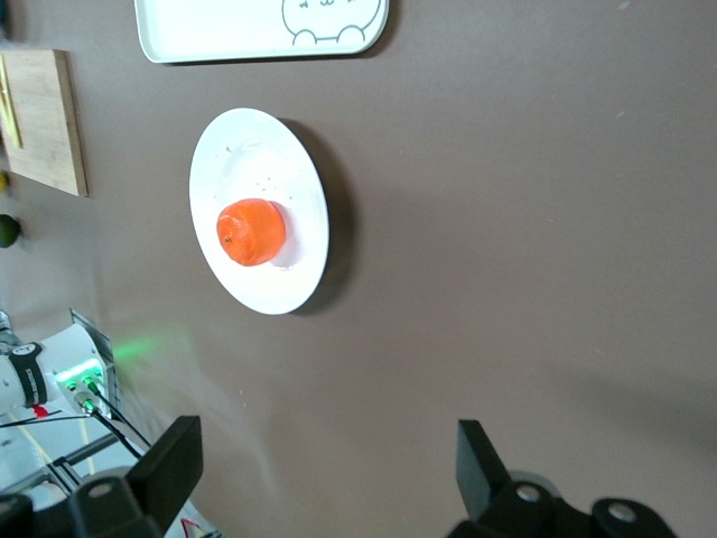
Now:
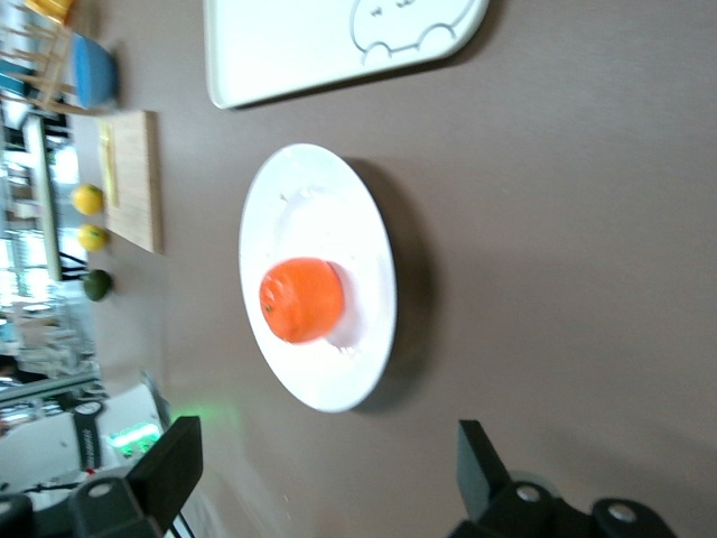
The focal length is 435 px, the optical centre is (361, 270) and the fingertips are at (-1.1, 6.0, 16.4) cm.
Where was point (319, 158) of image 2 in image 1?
[261, 120]
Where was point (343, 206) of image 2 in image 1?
[282, 158]
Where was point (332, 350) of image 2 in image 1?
[276, 269]
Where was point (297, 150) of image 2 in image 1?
[241, 112]
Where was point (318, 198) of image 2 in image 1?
[260, 151]
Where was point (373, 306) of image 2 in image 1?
[309, 234]
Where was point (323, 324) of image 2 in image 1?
[271, 250]
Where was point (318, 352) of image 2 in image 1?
[266, 271]
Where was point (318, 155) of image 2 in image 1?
[260, 117]
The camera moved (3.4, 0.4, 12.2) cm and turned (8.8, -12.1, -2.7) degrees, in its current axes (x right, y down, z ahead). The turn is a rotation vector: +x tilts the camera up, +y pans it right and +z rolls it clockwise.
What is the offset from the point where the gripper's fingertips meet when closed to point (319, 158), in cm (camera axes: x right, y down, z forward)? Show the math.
In image 1: (261, 120)
Lens distortion: small
Without the rotation = (261, 120) rotated by (-8.8, 12.1, 2.7) degrees = (362, 192)
Shift in x = 362 - 319 = 43 px
Pixels from centre = 362 - 361 = 1 px
Depth = (focal length * move right - pixels from centre * move ahead) / shift = (435 * 3.4 - 1 * 12.2) / 43 = (1479 - 12.2) / 43 = 1466.8 / 43 = 34.1 cm
Right of the camera = (x - centre x) * depth / focal length = (319 - 361) * 34.1 / 435 = -3.3 cm
Down from the camera = (y - centre y) * depth / focal length = (158 - 270) * 34.1 / 435 = -8.8 cm
Offset = (right, down, depth) - fingertips = (-3.3, -8.8, 34.1) - (-1.1, 6.0, 16.4) = (-2.2, -14.8, 17.7) cm
Is that point where the fingertips would close? no
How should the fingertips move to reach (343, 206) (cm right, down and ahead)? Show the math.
In image 1: (282, 158)
Lens distortion: small
Without the rotation = (282, 158) rotated by (-8.8, 12.1, 2.7) degrees = (379, 227)
Shift in x = 379 - 343 = 36 px
Pixels from centre = 379 - 361 = 18 px
Depth = (focal length * move right - pixels from centre * move ahead) / shift = (435 * 3.4 - 18 * 12.2) / 36 = (1479 - 219.6) / 36 = 1259.4 / 36 = 35.0 cm
Right of the camera = (x - centre x) * depth / focal length = (343 - 361) * 35.0 / 435 = -1.4 cm
Down from the camera = (y - centre y) * depth / focal length = (206 - 270) * 35.0 / 435 = -5.1 cm
Offset = (right, down, depth) - fingertips = (-1.4, -5.1, 35.0) - (-1.1, 6.0, 16.4) = (-0.3, -11.1, 18.6) cm
Is that point where the fingertips would close? no
